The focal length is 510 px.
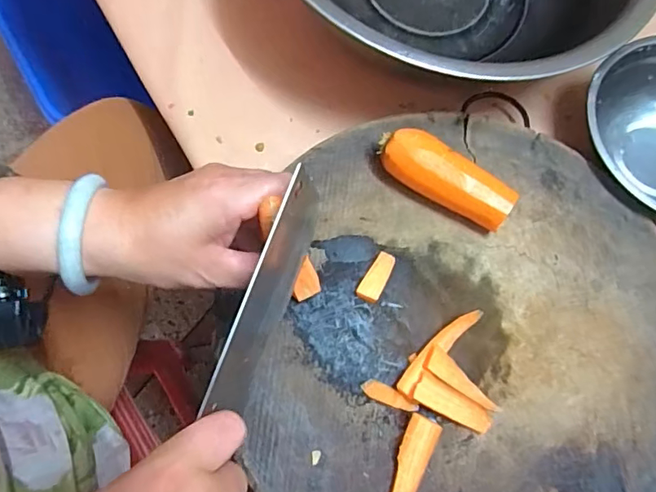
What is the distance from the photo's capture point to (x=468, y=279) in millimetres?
389

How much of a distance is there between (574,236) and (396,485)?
235mm

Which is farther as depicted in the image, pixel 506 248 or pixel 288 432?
pixel 506 248

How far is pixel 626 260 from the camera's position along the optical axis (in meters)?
0.40

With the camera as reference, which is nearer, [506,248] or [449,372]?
[449,372]

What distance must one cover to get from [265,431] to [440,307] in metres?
0.15

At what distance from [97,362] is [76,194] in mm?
220

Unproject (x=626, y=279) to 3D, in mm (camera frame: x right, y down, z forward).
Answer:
(231, 26, 391)

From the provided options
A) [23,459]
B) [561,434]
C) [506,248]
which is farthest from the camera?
[506,248]

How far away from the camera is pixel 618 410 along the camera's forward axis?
359mm

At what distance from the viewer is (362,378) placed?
361 millimetres

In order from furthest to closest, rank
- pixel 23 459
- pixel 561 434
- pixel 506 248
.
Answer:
pixel 506 248
pixel 561 434
pixel 23 459

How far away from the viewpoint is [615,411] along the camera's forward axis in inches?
14.13

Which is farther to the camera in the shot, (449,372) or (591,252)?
(591,252)

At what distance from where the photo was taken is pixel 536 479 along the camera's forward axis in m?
0.34

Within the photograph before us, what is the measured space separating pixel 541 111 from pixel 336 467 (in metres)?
0.36

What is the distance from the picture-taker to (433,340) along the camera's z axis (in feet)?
1.19

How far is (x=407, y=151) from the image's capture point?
38.0cm

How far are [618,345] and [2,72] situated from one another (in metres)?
1.47

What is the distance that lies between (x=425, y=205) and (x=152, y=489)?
0.929ft

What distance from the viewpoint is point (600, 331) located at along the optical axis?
37.7 cm

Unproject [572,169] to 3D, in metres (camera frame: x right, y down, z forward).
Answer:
(0.205, -0.064, 0.423)

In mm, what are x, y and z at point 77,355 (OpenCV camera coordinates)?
(-216, 94, 436)
